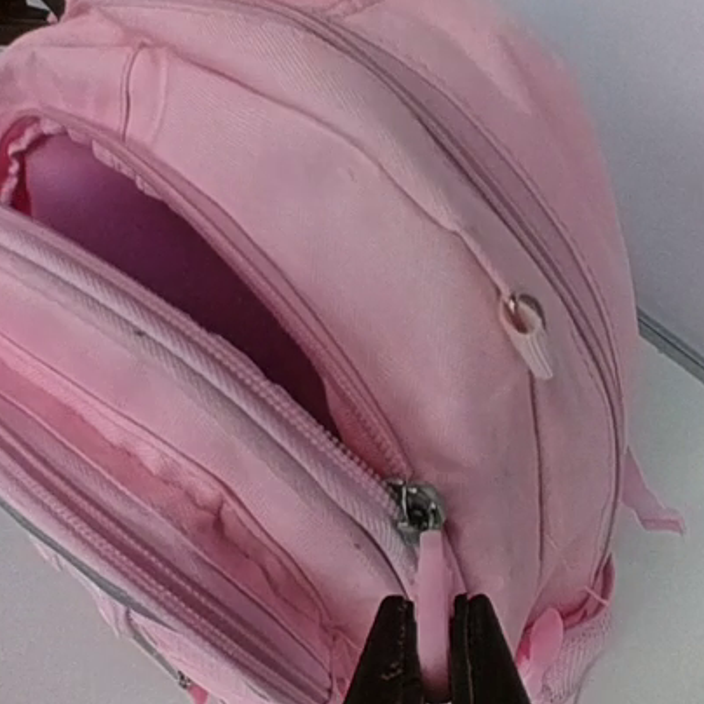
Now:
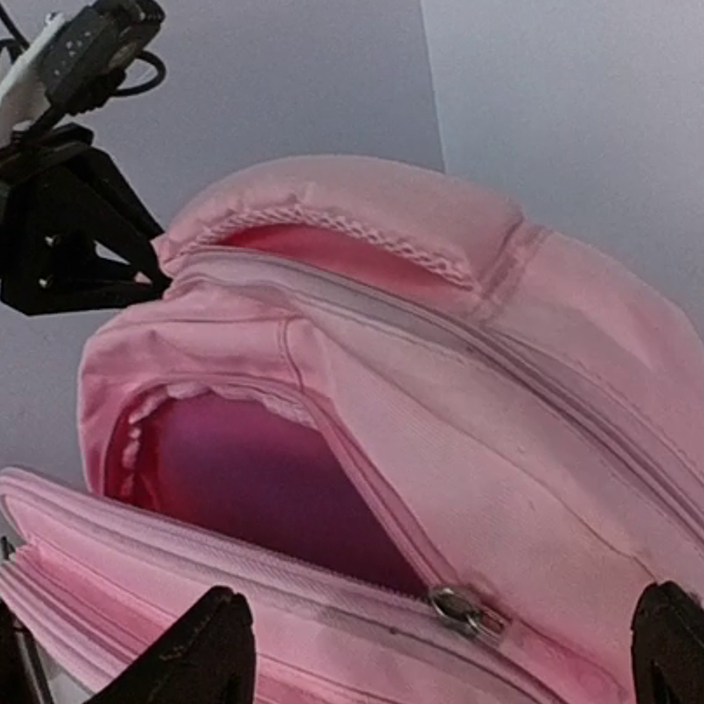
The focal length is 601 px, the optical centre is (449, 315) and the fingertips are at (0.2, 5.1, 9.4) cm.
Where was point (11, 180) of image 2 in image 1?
out of view
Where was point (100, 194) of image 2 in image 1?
out of view
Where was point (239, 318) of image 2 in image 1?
[103, 42]
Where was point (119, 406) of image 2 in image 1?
[0, 136]
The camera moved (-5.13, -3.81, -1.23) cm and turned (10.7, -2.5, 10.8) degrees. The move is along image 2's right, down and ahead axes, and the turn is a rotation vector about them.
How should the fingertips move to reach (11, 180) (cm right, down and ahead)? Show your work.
Match in image 1: out of view, so can't triangulate
Depth by eye ≈ 18.8 cm
Right of the camera ≈ -17.1 cm
Down from the camera ≈ -5.3 cm
From the fingertips = (right, down, depth) - fingertips = (-17.1, -5.3, 18.8) - (0.2, 5.1, 9.4) = (-17.3, -10.4, 9.4) cm
Would closing now pinch that exact spot? no
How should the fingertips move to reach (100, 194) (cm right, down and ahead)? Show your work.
Match in image 1: out of view, so can't triangulate
Depth by eye ≈ 23.3 cm
Right of the camera ≈ -15.5 cm
Down from the camera ≈ -5.4 cm
From the fingertips = (right, down, depth) - fingertips = (-15.5, -5.4, 23.3) - (0.2, 5.1, 9.4) = (-15.7, -10.5, 13.9) cm
Would closing now pinch that exact spot? no
